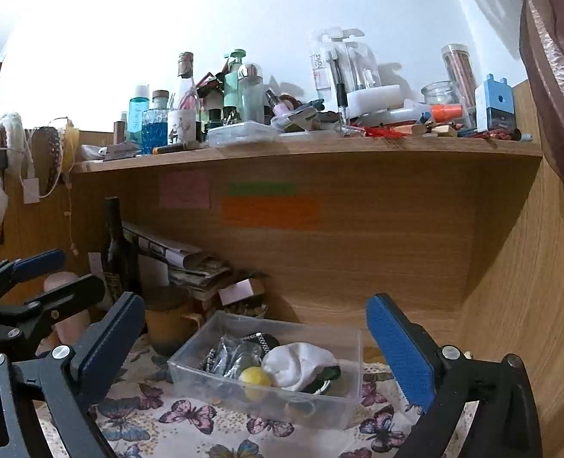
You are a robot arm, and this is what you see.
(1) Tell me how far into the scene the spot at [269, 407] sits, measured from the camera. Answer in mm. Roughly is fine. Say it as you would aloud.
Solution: two hundred eighty-five millimetres
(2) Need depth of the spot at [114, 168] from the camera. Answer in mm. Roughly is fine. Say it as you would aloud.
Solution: three hundred fifty-four millimetres
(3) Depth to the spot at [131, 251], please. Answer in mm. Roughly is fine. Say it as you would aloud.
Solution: four hundred eighteen millimetres
